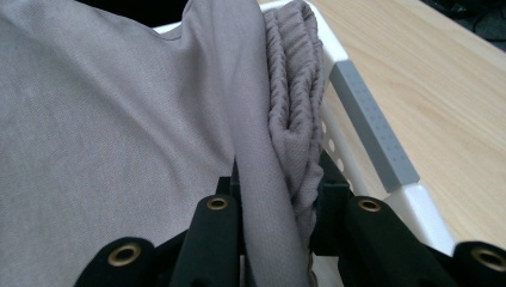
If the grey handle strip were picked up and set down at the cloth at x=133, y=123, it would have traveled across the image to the left.
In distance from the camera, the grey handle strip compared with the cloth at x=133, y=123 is closer.
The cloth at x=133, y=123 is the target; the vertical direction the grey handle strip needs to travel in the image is up.
